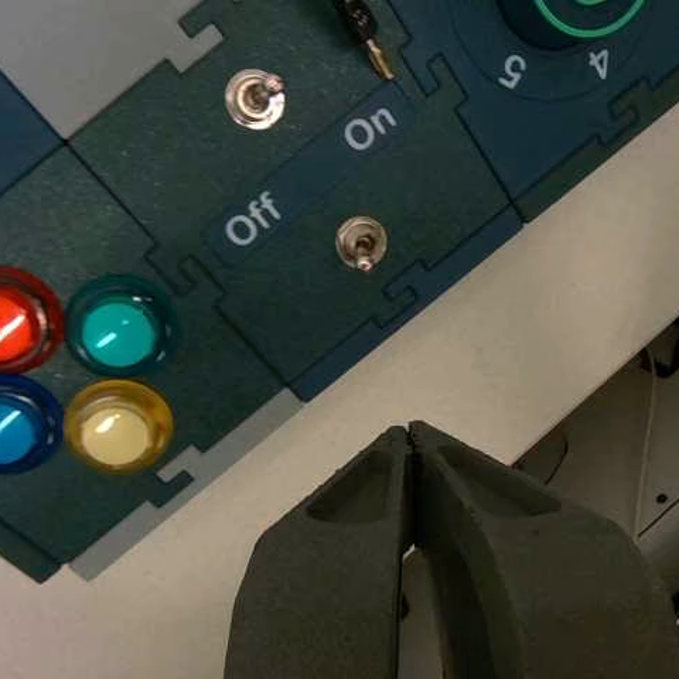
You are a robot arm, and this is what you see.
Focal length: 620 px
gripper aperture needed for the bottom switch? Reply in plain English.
My estimate is 1.7 centimeters.
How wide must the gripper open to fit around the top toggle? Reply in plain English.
Approximately 1.7 centimeters.
